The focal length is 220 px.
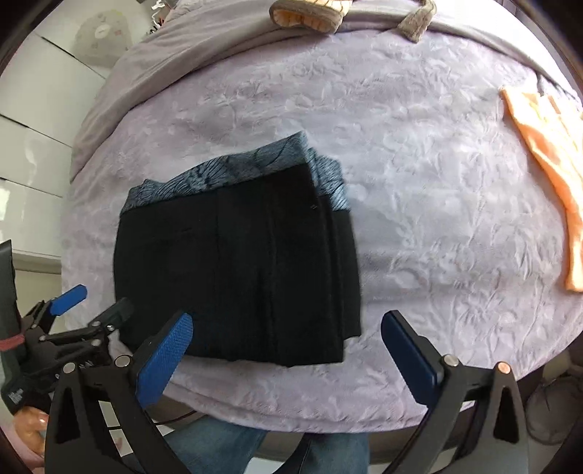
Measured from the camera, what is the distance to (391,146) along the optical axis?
0.19 meters

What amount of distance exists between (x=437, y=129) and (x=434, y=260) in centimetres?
14.8

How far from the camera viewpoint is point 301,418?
0.16 m

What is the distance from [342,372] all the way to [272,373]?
0.06m

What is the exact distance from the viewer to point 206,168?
166 mm

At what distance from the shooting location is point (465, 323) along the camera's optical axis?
14.4 cm

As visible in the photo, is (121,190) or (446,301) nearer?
(446,301)

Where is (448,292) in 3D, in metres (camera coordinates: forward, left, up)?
(0.155, -0.140, -0.038)

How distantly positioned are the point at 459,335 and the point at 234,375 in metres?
0.21

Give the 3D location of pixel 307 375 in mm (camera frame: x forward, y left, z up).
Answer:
(172, -18, -108)

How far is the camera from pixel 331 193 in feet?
0.52

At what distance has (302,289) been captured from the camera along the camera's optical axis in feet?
0.47

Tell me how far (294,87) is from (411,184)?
7.06 inches

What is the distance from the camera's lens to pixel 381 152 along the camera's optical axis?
0.628 ft

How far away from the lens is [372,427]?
14.8 centimetres

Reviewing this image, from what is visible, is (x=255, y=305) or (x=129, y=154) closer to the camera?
(x=255, y=305)

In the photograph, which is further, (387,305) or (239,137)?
(239,137)
